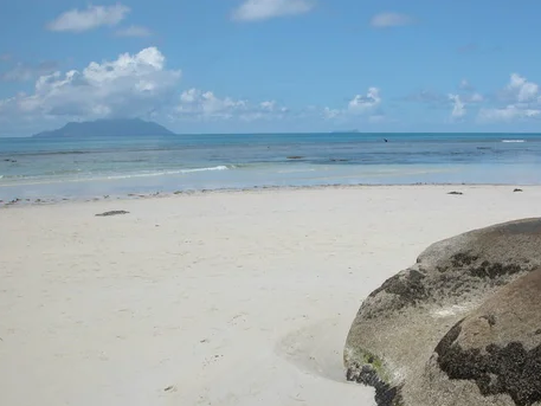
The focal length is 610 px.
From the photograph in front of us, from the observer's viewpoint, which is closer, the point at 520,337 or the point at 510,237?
the point at 520,337

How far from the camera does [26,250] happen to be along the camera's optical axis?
40.3 feet

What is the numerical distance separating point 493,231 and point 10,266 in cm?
825

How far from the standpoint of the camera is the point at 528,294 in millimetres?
4009

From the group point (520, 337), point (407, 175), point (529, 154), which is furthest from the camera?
point (529, 154)

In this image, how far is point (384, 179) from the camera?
30.0 metres

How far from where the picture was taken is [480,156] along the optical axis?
51133mm

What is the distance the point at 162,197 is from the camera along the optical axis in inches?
871

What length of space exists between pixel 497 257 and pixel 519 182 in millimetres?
22211

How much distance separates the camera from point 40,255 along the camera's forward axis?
11702mm

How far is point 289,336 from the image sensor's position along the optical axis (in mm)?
6688

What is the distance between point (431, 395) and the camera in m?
3.99

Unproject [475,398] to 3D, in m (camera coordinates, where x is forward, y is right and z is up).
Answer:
(3.77, 1.27, -1.21)

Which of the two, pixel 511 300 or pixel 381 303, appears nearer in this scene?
pixel 511 300

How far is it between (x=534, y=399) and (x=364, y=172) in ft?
107

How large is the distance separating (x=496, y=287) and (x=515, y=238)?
534mm

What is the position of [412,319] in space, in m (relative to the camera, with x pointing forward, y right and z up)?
(5.23, 1.22, -1.00)

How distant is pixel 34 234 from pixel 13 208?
6.04 m

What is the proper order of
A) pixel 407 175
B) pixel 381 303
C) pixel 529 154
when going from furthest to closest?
1. pixel 529 154
2. pixel 407 175
3. pixel 381 303

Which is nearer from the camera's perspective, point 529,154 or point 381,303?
point 381,303

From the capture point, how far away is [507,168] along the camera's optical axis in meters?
36.1

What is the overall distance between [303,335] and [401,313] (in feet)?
5.42

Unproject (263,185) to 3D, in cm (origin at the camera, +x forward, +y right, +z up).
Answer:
(2768, -31, 80)
